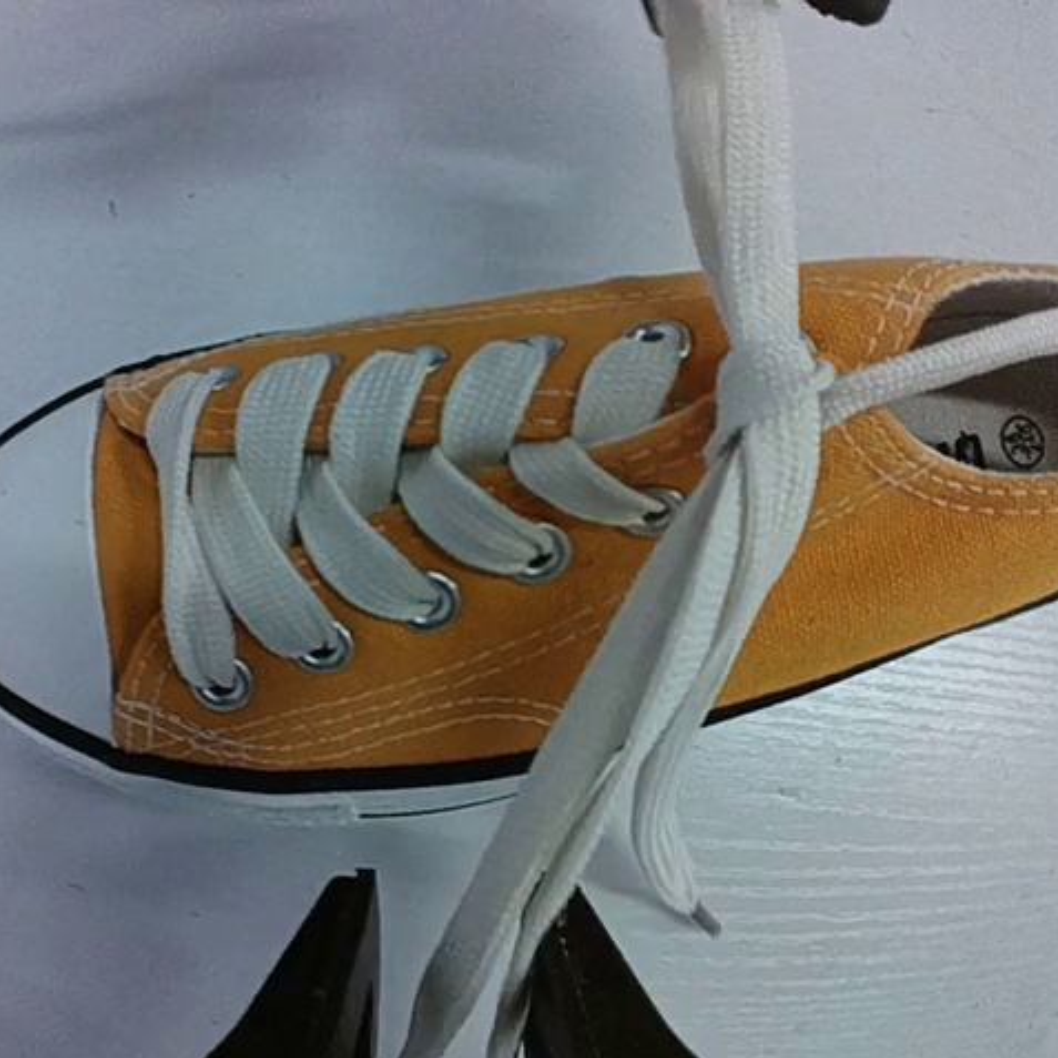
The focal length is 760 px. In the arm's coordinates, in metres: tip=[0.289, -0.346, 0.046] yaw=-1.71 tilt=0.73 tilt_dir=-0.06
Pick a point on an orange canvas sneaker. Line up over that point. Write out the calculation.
Orange canvas sneaker: at (426, 560)
Where the gripper would land: (462, 900)
Gap right in the image ≈ -0.005 m
Gap up in the image ≈ 0.047 m
Image right, in the arm's axes = (cos(yaw), sin(yaw)) = (cos(-1.71), sin(-1.71)) = (-0.139, -0.990)
Image up, in the arm's axes = (-sin(yaw), cos(yaw)) = (0.990, -0.139)
Move = gap right × image right + gap up × image up = -0.005 × (-0.139, -0.990) + 0.047 × (0.990, -0.139) = (0.047, -0.002) m
Goal = tip + move = (0.289, -0.346) + (0.047, -0.002) = (0.336, -0.348) m
Distance to move = √(0.047² + (-0.002)²) = 0.047 m
Lined up before the move (within 0.02 m)? 0.047 ≥ 0.02, so no
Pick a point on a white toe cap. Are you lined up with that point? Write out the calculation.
White toe cap: at (23, 604)
Where the gripper would land: (462, 900)
Gap right in the image ≈ -0.071 m
Gap up in the image ≈ 0.040 m
Image right, in the arm's axes = (cos(yaw), sin(yaw)) = (cos(-1.71), sin(-1.71)) = (-0.139, -0.990)
Image up, in the arm's axes = (-sin(yaw), cos(yaw)) = (0.990, -0.139)
Move = gap right × image right + gap up × image up = -0.071 × (-0.139, -0.990) + 0.040 × (0.990, -0.139) = (0.049, 0.065) m
Goal = tip + move = (0.289, -0.346) + (0.049, 0.065) = (0.338, -0.281) m
Distance to move = √(0.049² + 0.065²) = 0.081 m
Lined up (within 0.02 m)? 0.081 ≥ 0.02, so no
